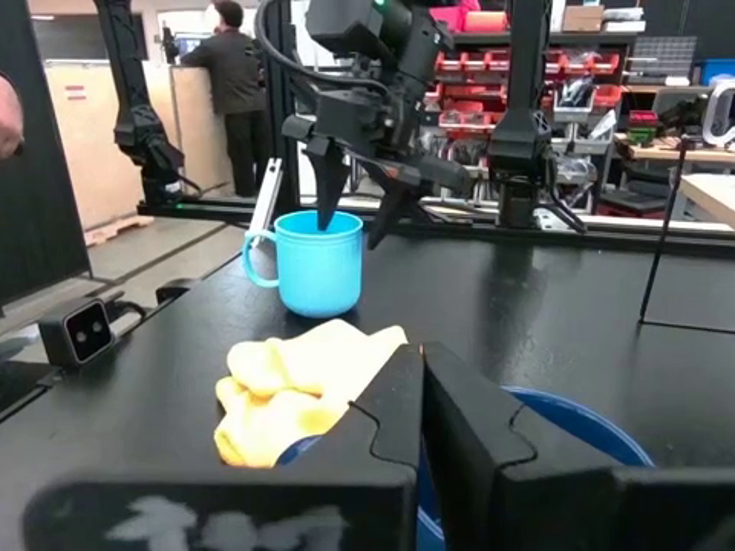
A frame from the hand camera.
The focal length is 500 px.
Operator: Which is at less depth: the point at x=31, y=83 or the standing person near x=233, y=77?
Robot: The point at x=31, y=83, by the look of it.
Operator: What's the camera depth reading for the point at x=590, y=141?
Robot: That's 243 cm.
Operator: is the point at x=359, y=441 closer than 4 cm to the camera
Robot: No
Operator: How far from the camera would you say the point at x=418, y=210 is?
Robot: The depth is 78 cm.
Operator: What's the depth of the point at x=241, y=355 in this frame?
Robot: I'd say 41 cm.
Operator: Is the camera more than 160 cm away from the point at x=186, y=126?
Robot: Yes
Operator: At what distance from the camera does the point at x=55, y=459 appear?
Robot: 33 cm or so.
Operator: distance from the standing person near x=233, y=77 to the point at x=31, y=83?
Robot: Around 121 cm, point to point.
